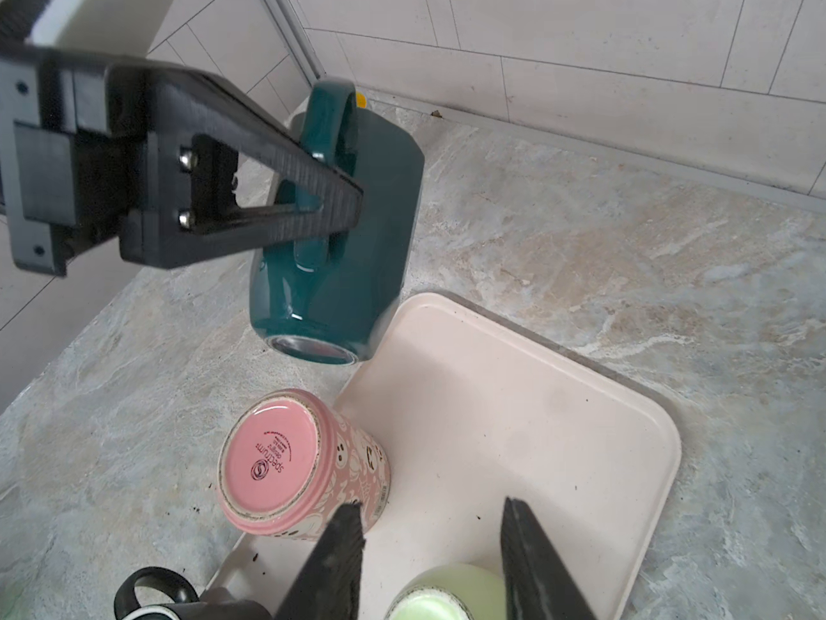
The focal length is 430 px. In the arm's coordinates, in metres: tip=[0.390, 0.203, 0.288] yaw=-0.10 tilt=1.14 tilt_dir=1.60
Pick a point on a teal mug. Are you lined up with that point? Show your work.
Teal mug: at (383, 240)
Spot straight below the gripper: (533, 597)
Offset right in the picture ≈ -0.033 m
Offset up in the picture ≈ 0.124 m
Picture right, in the arm's axes = (cos(yaw), sin(yaw)) = (cos(-0.10), sin(-0.10)) = (0.995, -0.100)
Picture up, in the arm's axes = (-sin(yaw), cos(yaw)) = (0.100, 0.995)
Move = offset right · picture right + offset up · picture up = -0.033 · (0.995, -0.100) + 0.124 · (0.100, 0.995) = (-0.020, 0.127) m
Goal = tip + move = (0.390, 0.203) + (-0.020, 0.127) = (0.370, 0.330) m
Distance to move = √((-0.020)² + 0.127²) = 0.129 m
Lined up (within 0.02 m)? 0.129 ≥ 0.02, so no
